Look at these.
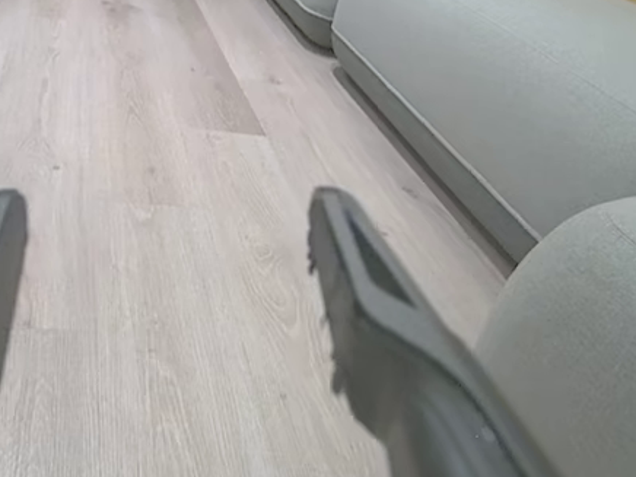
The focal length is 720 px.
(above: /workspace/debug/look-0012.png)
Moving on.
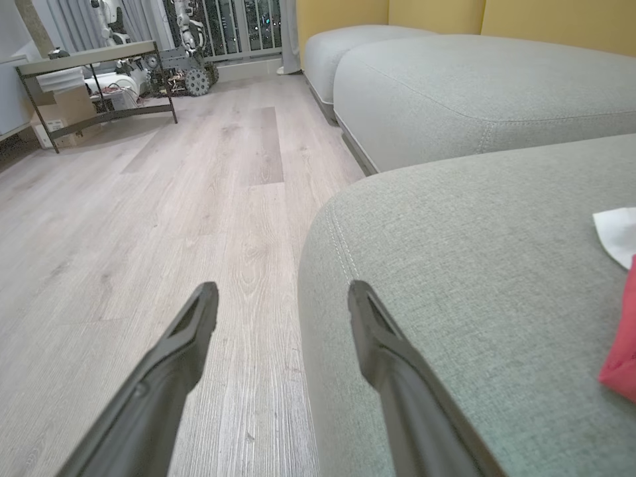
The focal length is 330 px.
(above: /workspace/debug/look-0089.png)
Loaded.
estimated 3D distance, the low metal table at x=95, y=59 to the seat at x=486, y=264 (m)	1.94
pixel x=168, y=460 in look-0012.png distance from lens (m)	0.74
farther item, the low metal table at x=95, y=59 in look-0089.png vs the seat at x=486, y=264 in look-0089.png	low metal table
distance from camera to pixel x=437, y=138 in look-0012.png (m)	1.36
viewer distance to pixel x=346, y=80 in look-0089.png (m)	1.23
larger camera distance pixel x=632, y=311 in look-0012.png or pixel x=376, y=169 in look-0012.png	pixel x=376, y=169 in look-0012.png
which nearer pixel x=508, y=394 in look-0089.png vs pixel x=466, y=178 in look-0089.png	pixel x=508, y=394 in look-0089.png
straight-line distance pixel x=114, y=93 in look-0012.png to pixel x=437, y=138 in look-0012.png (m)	0.65
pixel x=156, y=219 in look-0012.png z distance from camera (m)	1.09
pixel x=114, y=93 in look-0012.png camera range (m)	1.44
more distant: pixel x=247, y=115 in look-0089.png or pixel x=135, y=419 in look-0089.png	pixel x=247, y=115 in look-0089.png
